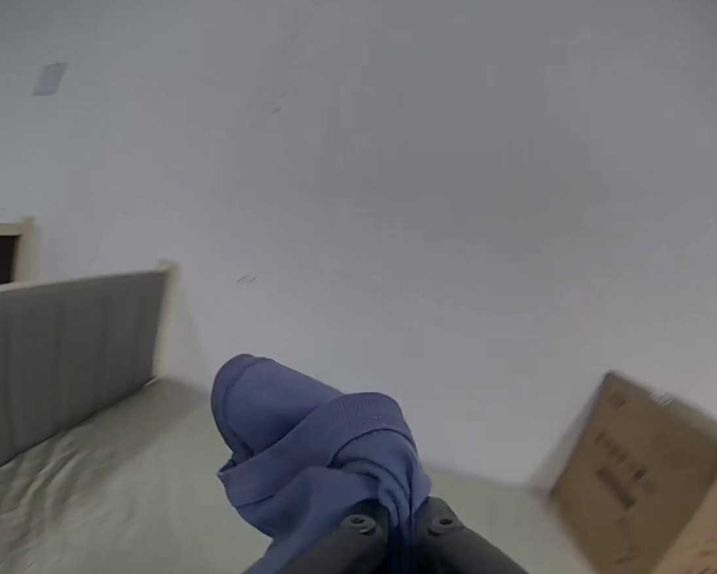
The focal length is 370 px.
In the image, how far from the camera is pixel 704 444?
1.774ft

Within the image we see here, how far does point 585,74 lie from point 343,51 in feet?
2.639

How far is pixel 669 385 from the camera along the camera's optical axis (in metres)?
1.004

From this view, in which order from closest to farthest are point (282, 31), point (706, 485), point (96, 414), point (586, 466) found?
point (706, 485) < point (96, 414) < point (586, 466) < point (282, 31)

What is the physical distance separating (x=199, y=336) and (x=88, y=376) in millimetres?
440

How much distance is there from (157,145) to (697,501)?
1902 mm

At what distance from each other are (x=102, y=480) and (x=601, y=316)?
1458 mm

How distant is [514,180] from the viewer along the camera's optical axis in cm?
104.0

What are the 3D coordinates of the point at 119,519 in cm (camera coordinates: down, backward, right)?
(41.8, -52.5, -47.9)

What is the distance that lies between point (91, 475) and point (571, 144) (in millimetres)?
1574

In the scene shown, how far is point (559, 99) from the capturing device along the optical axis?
999 mm

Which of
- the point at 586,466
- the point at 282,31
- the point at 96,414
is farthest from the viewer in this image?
the point at 282,31

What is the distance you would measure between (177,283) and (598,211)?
1.406 m

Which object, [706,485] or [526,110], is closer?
[706,485]

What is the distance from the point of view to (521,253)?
1.054 m

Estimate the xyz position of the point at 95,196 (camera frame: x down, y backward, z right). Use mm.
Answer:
(-383, -1210, -1029)

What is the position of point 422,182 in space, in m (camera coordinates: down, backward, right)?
(-0.315, -1.076, 0.184)

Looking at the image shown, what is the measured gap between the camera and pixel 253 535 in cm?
61.6

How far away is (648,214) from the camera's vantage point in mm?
983

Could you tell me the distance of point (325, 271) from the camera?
112.8cm

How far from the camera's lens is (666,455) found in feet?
2.142

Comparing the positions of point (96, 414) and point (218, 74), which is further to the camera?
point (218, 74)
